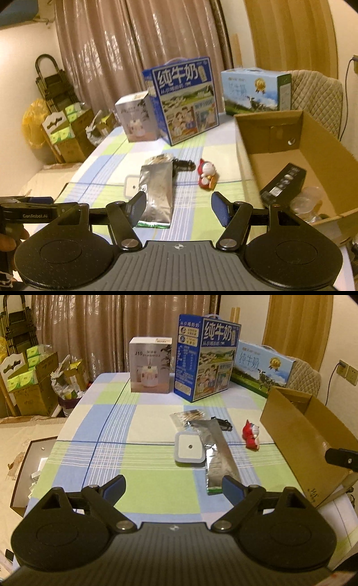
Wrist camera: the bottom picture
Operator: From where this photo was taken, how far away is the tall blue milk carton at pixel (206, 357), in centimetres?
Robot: 46.0
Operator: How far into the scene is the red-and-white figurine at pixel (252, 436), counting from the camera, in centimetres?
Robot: 38.6
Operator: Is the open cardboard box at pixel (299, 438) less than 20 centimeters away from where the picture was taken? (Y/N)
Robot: N
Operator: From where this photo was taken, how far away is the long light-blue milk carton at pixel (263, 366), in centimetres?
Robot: 57.9
